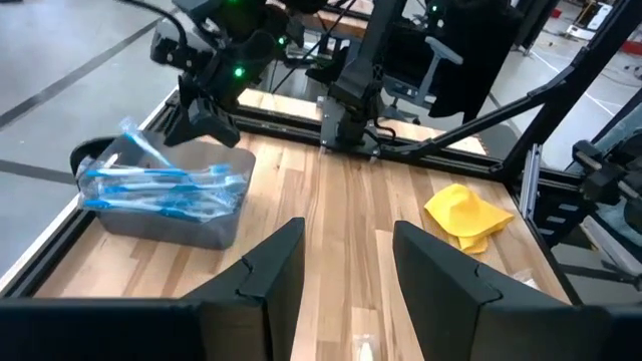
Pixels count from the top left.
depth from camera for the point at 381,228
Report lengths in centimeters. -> 54.8 cm
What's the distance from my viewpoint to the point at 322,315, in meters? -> 0.411 m
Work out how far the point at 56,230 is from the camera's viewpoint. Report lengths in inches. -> 15.9 in
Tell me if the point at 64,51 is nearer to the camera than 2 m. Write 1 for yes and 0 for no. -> 0
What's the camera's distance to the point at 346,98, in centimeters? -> 61.5 cm
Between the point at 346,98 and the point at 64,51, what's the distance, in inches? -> 115.6 in
